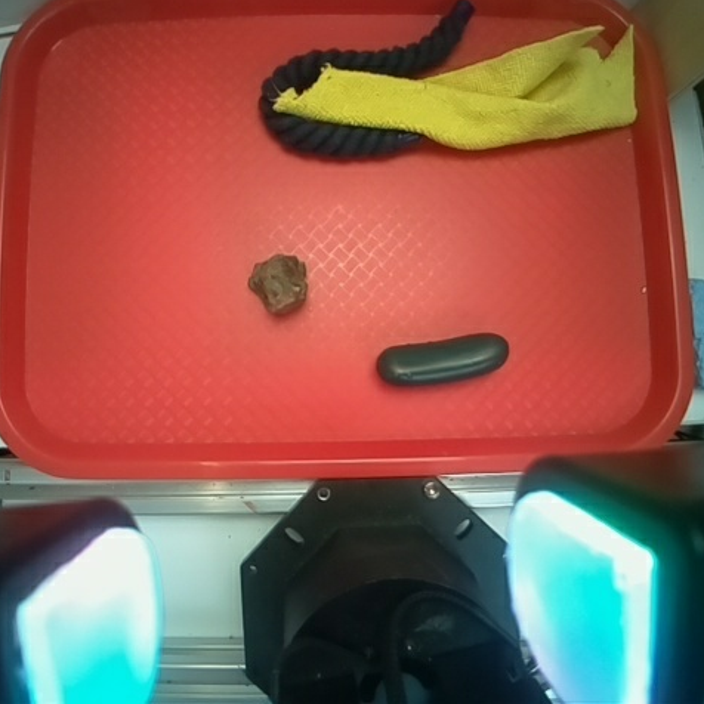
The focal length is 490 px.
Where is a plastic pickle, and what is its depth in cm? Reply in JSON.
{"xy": [444, 360], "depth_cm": 27.1}
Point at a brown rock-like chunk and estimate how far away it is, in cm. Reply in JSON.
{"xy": [280, 284], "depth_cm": 26.5}
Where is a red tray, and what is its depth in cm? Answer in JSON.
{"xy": [124, 218], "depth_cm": 29.0}
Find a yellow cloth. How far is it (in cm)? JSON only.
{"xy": [482, 99], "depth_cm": 27.8}
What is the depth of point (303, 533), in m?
0.265
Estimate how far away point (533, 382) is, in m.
0.290
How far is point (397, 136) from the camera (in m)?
0.284
